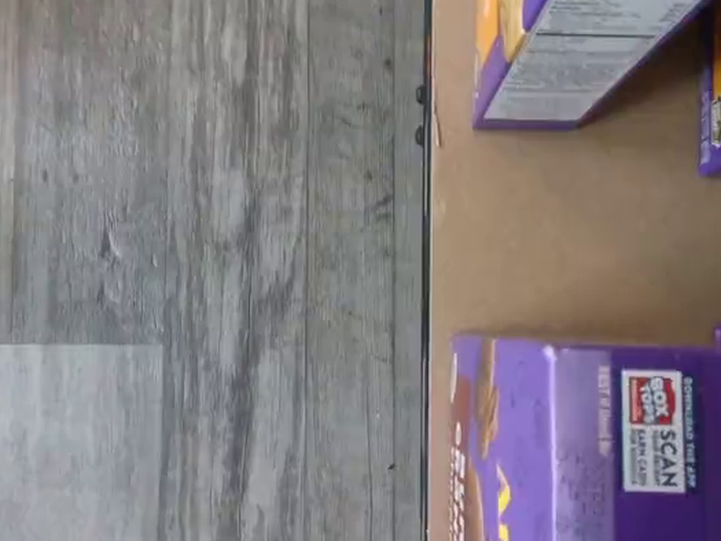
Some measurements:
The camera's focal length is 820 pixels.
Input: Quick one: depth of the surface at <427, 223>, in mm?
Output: ~385 mm
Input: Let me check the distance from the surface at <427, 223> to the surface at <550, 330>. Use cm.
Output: ~7.5 cm
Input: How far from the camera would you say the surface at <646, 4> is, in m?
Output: ~0.230 m
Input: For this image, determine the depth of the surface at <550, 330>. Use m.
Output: ~0.376 m
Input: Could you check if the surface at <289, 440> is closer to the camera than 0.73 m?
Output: Yes
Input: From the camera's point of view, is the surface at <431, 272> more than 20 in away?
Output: No
